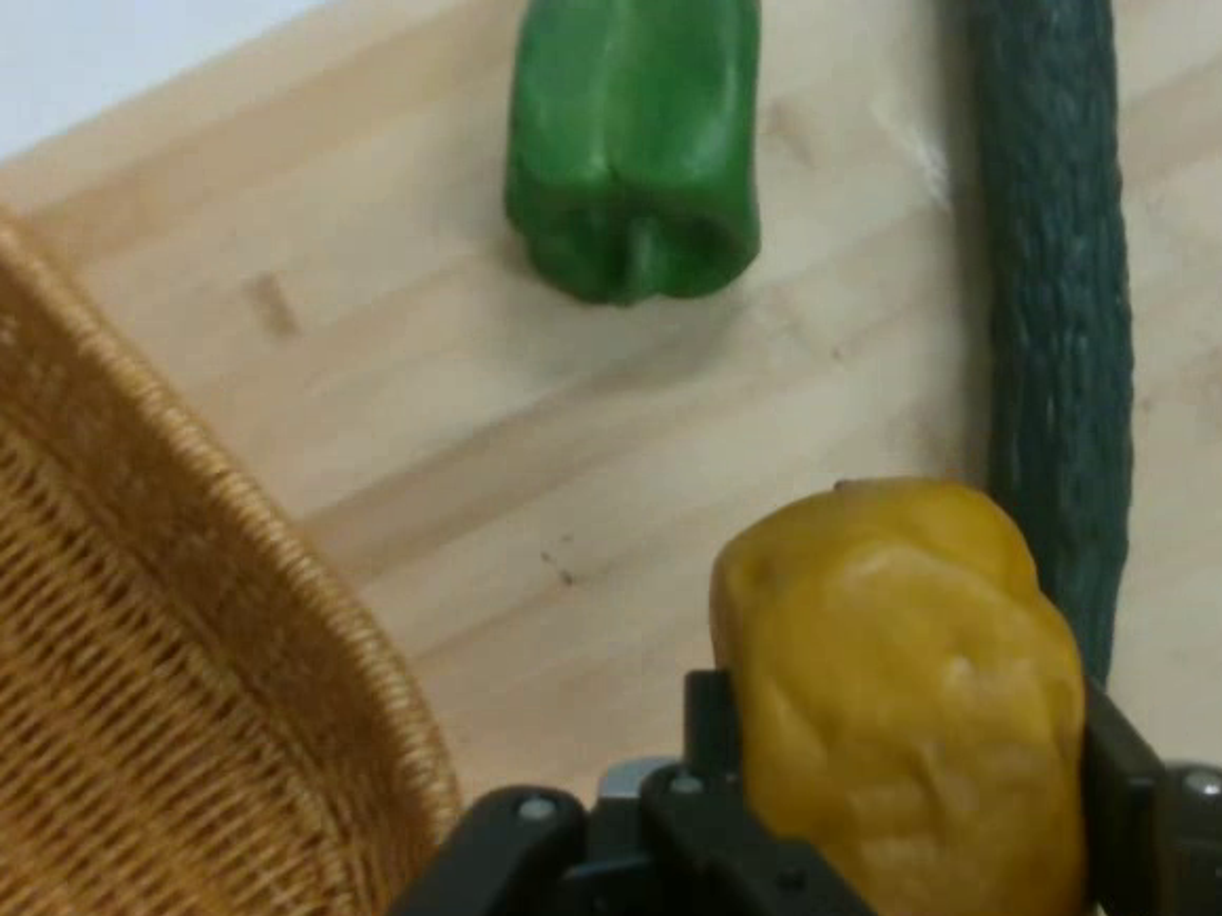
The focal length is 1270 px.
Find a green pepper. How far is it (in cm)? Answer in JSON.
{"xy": [632, 138], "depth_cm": 28.9}
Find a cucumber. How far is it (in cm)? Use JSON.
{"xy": [1049, 296], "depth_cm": 30.9}
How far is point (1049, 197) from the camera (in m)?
0.310
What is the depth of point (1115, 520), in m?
0.310
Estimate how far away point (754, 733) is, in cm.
15.1
